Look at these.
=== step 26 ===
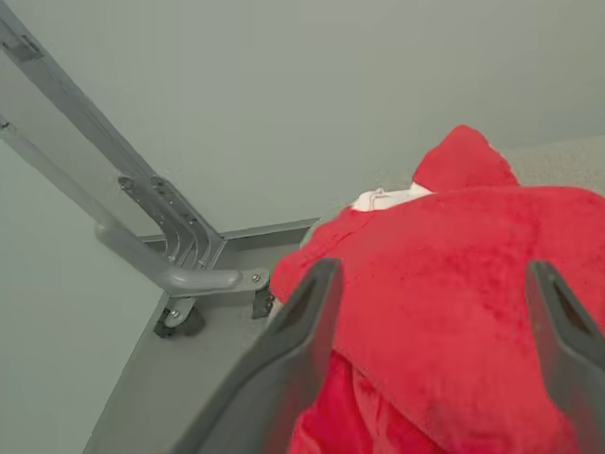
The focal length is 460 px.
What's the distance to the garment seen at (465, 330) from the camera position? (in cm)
15.7
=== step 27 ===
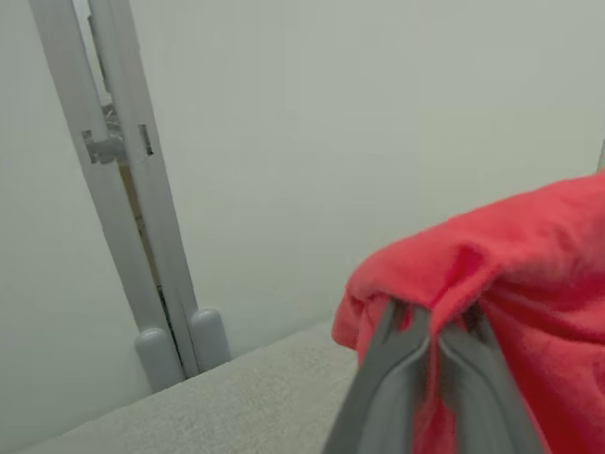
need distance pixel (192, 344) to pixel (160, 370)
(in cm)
5.2
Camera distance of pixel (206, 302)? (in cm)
64.6
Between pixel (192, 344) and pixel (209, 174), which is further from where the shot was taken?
pixel (192, 344)
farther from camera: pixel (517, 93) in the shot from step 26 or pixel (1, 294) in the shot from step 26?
pixel (1, 294) in the shot from step 26
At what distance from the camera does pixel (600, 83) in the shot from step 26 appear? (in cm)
52.2
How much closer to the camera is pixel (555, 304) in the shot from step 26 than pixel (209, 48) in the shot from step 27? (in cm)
40.7
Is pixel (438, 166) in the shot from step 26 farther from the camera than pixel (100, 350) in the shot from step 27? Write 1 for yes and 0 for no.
0
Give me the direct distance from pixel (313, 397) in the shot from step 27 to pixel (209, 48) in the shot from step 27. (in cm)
34.7
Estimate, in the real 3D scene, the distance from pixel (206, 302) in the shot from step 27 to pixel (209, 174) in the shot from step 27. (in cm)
19.1
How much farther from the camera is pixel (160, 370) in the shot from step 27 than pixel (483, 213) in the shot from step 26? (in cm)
47.9
